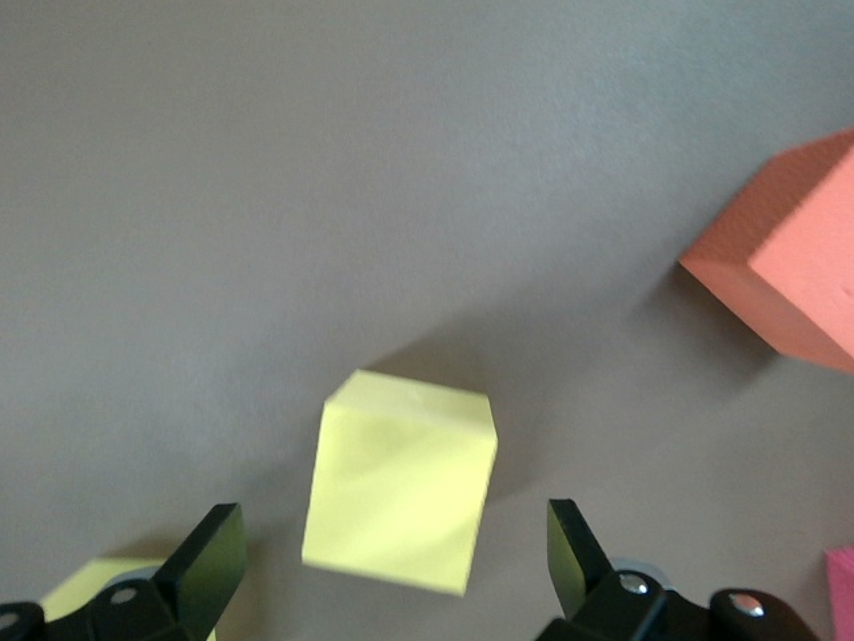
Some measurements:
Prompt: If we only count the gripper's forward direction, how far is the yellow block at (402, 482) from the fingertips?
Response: roughly 1.8 cm

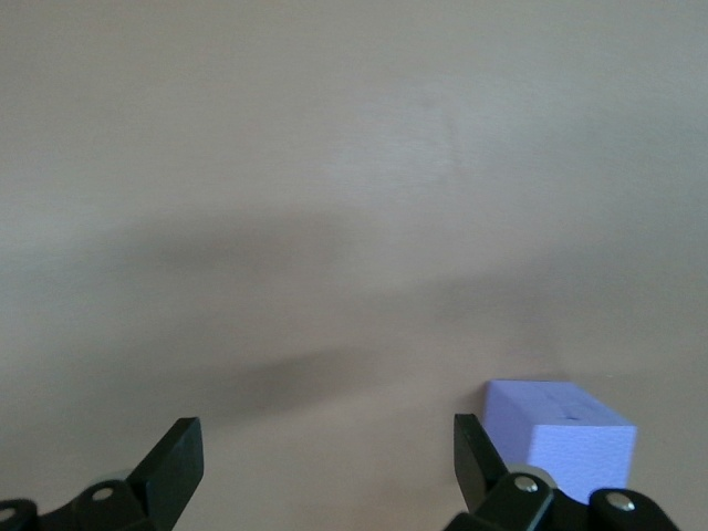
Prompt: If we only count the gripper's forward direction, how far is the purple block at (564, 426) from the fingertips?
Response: roughly 6.0 cm

